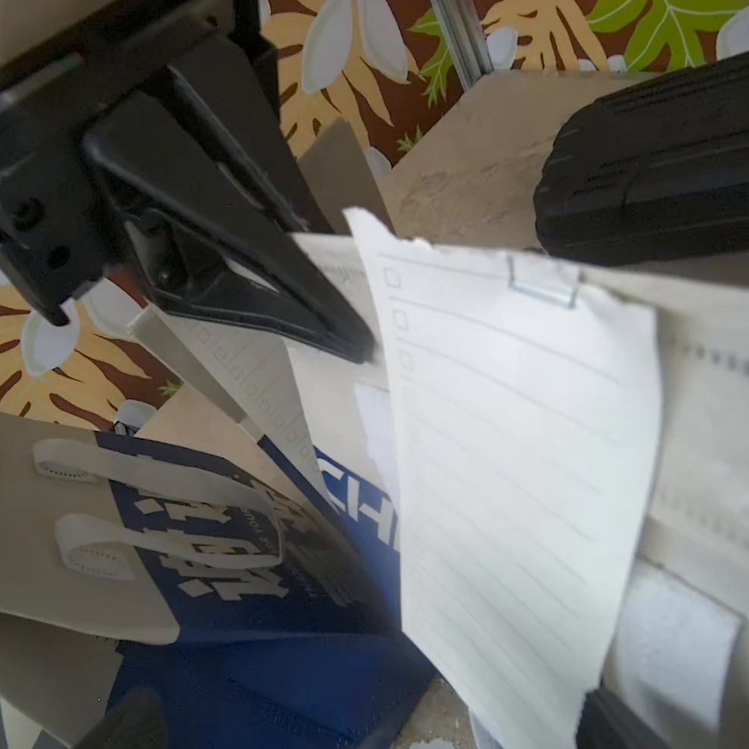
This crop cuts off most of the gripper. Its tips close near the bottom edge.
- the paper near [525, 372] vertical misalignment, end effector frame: Up by 2.2 inches.
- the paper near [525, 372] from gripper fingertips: 2.6 inches.
